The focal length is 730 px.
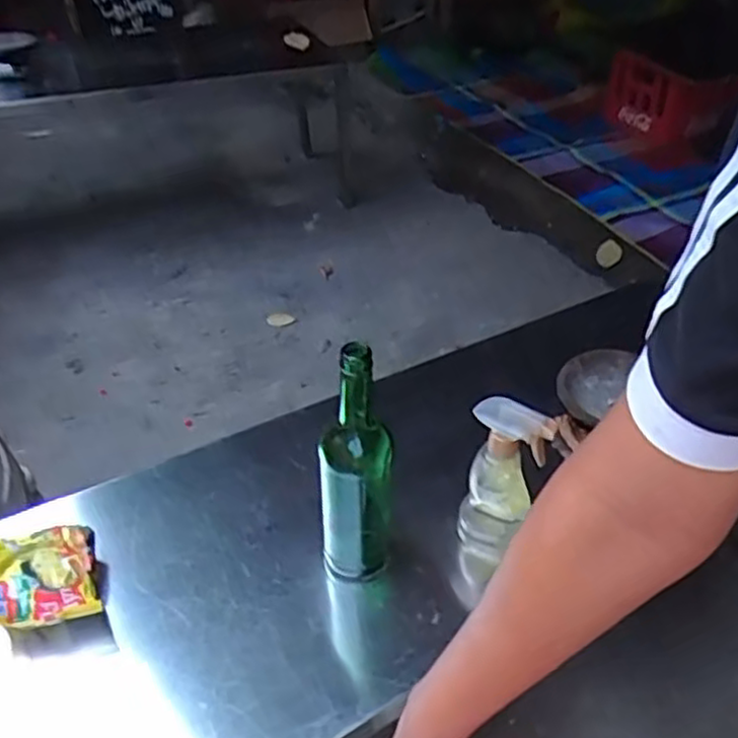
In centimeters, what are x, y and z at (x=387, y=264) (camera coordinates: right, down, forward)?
(5.3, -26.4, 189.9)

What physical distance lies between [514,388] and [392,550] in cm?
33.8

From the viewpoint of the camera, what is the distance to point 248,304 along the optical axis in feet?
5.663

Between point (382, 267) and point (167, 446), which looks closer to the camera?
point (167, 446)

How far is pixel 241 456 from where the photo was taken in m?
0.863

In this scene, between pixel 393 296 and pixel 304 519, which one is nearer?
pixel 304 519

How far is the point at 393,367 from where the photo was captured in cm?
164.8

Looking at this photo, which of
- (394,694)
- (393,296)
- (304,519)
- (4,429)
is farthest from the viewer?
(393,296)

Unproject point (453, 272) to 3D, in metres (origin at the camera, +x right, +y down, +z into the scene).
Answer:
(0.224, -0.248, 1.912)

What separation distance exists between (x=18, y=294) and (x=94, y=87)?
1.477 ft

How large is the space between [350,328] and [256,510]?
904 mm

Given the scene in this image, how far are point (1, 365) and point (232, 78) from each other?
0.828m

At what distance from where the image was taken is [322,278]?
1853 mm

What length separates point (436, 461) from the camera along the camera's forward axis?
0.859 metres

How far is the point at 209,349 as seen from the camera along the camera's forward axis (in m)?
1.577

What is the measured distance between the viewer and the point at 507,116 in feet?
8.767

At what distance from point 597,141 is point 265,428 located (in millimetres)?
2043

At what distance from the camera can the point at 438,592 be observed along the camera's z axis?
0.739 m

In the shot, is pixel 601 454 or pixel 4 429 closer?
pixel 601 454

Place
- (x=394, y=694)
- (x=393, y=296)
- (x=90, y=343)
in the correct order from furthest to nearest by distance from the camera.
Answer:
(x=393, y=296), (x=90, y=343), (x=394, y=694)

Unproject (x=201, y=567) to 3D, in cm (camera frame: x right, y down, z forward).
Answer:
(-17.2, 20.6, 75.9)

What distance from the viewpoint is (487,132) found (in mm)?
2566

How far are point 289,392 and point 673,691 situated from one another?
917mm
